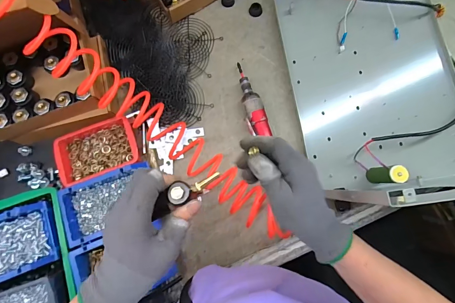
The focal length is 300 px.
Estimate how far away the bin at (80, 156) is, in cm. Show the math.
Edge pixels: (56, 165), (135, 135)
Physical span ≈ 16.5 cm
Span in pixels = √((135 − 56)² + (165 − 135)²) = 85 px
Distance = focal length × physical span / span in pixels = 300 × 16.5 / 85 = 58.2 cm
